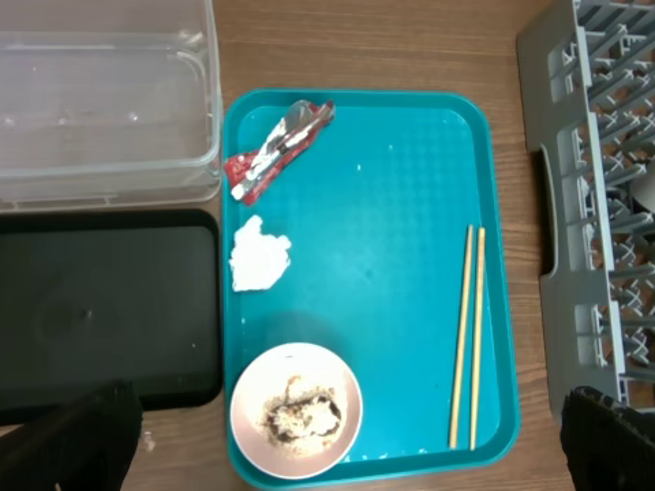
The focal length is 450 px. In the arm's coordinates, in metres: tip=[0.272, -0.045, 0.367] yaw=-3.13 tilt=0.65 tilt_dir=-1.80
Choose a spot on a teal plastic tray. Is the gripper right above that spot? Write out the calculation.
Teal plastic tray: pixel (374, 202)
Where the gripper would land: (289, 343)
Error right in the picture ≈ 0.091 m
Error up in the picture ≈ 0.152 m
Picture right, in the arm's axes = (cos(yaw), sin(yaw)) = (cos(-3.13), sin(-3.13)) = (-1.000, -0.012)
Picture up, in the arm's axes = (-sin(yaw), cos(yaw)) = (0.012, -1.000)
Move = error right · picture right + error up · picture up = 0.091 · (-1.000, -0.012) + 0.152 · (0.012, -1.000) = (-0.089, -0.153) m
Target = tip + move = (0.272, -0.045) + (-0.089, -0.153) = (0.183, -0.198) m
Distance to move = √((-0.089)² + (-0.153)²) = 0.177 m
Lined up (within 0.02 m)? 0.177 ≥ 0.02, so no
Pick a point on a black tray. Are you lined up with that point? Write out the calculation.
Black tray: pixel (68, 299)
Where the gripper would land: (289, 343)
Error right in the picture ≈ -0.215 m
Error up in the picture ≈ 0.039 m
Picture right, in the arm's axes = (cos(yaw), sin(yaw)) = (cos(-3.13), sin(-3.13)) = (-1.000, -0.012)
Picture up, in the arm's axes = (-sin(yaw), cos(yaw)) = (0.012, -1.000)
Move = error right · picture right + error up · picture up = -0.215 · (-1.000, -0.012) + 0.039 · (0.012, -1.000) = (0.215, -0.036) m
Target = tip + move = (0.272, -0.045) + (0.215, -0.036) = (0.487, -0.081) m
Distance to move = √(0.215² + (-0.036)²) = 0.218 m
Lined up (within 0.02 m)? 0.218 ≥ 0.02, so no
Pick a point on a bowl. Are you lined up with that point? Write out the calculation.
Bowl: pixel (302, 360)
Where the gripper would land: (289, 343)
Error right in the picture ≈ 0.014 m
Error up in the picture ≈ -0.017 m
Picture right, in the arm's axes = (cos(yaw), sin(yaw)) = (cos(-3.13), sin(-3.13)) = (-1.000, -0.012)
Picture up, in the arm's axes = (-sin(yaw), cos(yaw)) = (0.012, -1.000)
Move = error right · picture right + error up · picture up = 0.014 · (-1.000, -0.012) + (-0.017) · (0.012, -1.000) = (-0.014, 0.017) m
Target = tip + move = (0.272, -0.045) + (-0.014, 0.017) = (0.258, -0.028) m
Distance to move = √((-0.014)² + 0.017²) = 0.022 m
Lined up (within 0.02 m)? 0.022 ≥ 0.02, so no
